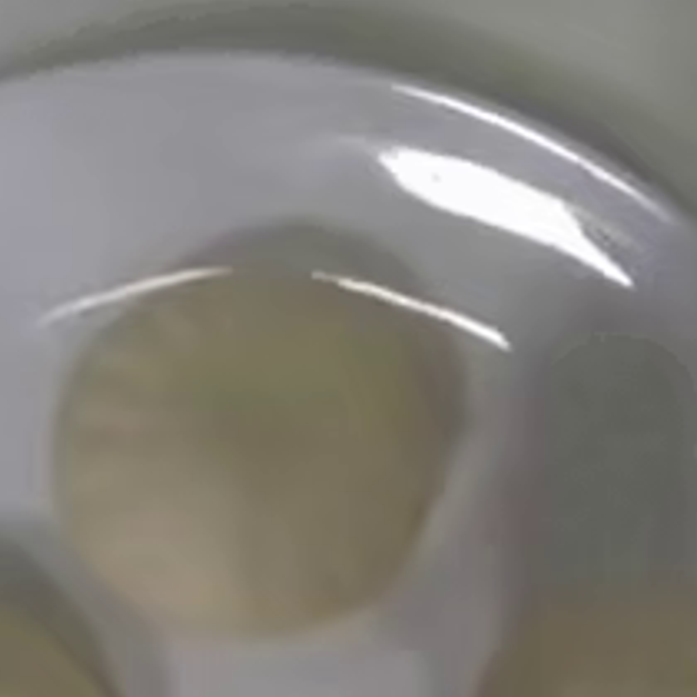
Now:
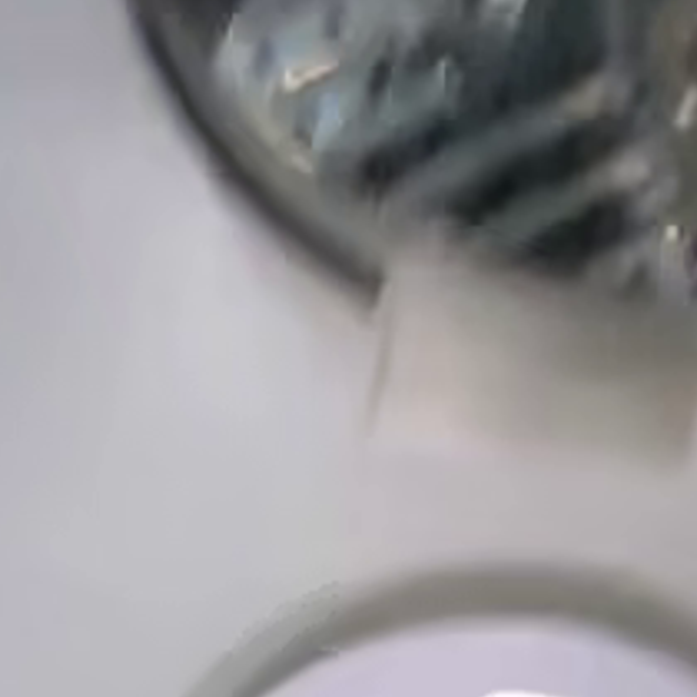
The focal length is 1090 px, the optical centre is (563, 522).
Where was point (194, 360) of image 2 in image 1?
out of view
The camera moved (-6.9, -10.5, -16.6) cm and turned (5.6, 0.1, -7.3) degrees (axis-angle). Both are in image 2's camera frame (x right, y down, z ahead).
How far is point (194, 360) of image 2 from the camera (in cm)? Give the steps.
Match in image 1: out of view, so can't triangulate
Estimated depth ≈ 43.5 cm
